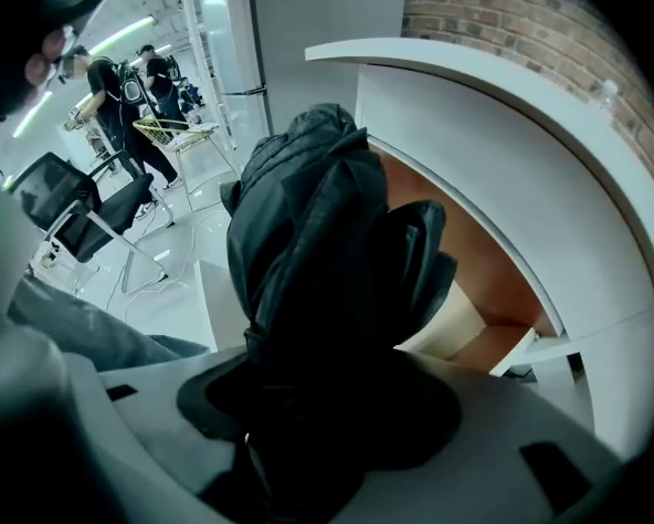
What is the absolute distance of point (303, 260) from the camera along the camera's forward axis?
2.50 inches

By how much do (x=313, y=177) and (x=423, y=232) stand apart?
5.6 cm

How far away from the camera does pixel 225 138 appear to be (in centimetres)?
66.0

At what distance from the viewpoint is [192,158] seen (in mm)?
1378

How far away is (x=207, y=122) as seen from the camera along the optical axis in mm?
735

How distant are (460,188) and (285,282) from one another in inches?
5.85

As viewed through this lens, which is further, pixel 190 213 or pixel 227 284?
pixel 190 213

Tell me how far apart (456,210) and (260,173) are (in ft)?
0.54

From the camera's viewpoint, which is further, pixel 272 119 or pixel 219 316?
pixel 272 119

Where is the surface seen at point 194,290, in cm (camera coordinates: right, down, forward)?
(-65.6, 14.4, 68.9)

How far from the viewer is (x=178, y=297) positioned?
0.66 m

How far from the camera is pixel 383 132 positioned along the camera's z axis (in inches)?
5.63

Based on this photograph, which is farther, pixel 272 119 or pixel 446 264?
pixel 272 119

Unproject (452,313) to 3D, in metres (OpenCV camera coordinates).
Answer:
(0.175, 0.071, 0.199)

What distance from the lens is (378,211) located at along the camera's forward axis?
0.232 ft

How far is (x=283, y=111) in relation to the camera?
1.134 feet

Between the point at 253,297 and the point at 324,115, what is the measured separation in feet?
0.37

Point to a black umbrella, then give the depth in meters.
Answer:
[320,228], 0.063 meters
